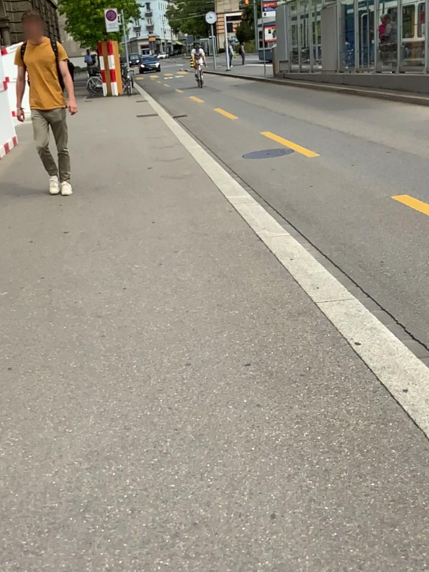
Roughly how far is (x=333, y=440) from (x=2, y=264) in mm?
3101

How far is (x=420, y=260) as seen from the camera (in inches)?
184

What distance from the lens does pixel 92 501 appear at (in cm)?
226

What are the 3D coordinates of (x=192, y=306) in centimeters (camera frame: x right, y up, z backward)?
(-13, -12, -394)

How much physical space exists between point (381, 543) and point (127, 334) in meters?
1.89

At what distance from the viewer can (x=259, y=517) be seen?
84.6 inches

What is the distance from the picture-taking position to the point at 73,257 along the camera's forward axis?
194 inches

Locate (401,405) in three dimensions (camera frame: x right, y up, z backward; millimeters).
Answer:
(750, -481, -2771)

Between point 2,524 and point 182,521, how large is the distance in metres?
0.58

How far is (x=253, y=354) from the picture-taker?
3292mm

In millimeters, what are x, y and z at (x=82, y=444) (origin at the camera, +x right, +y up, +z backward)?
(-504, -606, -2601)

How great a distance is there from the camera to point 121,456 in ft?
8.23

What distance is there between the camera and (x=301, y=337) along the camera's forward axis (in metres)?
3.44

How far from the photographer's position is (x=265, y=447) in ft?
8.29

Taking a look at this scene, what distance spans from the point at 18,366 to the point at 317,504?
5.56ft

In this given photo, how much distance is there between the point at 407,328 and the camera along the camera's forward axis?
3.73 meters
